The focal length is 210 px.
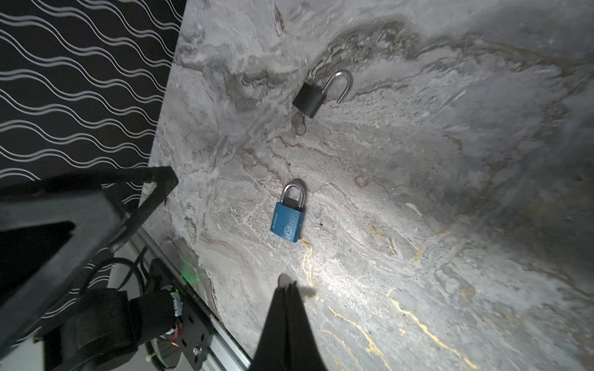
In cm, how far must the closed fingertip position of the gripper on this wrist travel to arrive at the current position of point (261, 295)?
19.7

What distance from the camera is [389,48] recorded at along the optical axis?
20.5cm

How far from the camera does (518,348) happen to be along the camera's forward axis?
5.60 inches

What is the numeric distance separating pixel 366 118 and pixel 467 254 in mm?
138

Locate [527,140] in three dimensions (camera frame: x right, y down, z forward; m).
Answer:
(0.172, -0.027, 0.148)

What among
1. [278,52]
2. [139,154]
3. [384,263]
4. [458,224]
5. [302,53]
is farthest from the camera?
[139,154]

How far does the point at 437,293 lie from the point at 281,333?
16.6 centimetres

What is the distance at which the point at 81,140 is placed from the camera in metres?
0.430

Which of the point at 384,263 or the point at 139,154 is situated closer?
the point at 384,263

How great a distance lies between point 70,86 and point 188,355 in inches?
19.84

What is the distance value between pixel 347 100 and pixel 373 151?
6.1cm

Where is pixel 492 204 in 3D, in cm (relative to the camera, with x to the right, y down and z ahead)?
(15.4, 1.7, 15.6)

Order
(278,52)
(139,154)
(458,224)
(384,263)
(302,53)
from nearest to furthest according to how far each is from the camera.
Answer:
(458,224) < (384,263) < (302,53) < (278,52) < (139,154)

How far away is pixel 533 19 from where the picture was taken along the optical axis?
152 mm

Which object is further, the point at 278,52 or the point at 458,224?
the point at 278,52

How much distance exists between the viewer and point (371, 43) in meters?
0.216

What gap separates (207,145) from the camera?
14.21 inches

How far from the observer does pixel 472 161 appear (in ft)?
0.537

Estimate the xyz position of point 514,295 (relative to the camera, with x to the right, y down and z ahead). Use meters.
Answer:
(0.159, 0.075, 0.146)

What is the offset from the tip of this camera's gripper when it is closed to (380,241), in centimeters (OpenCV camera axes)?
(8.9, 0.4, 10.1)

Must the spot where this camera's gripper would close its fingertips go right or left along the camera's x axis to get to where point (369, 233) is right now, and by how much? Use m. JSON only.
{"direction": "right", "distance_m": 0.081}

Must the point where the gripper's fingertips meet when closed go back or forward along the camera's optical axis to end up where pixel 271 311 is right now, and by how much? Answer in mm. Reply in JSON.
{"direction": "back", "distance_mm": 18}

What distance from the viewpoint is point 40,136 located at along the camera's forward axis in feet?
1.262

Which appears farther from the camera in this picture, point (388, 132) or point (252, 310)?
point (252, 310)

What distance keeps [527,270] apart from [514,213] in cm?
3.6

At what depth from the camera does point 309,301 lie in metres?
0.230

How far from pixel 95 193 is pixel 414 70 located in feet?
0.805
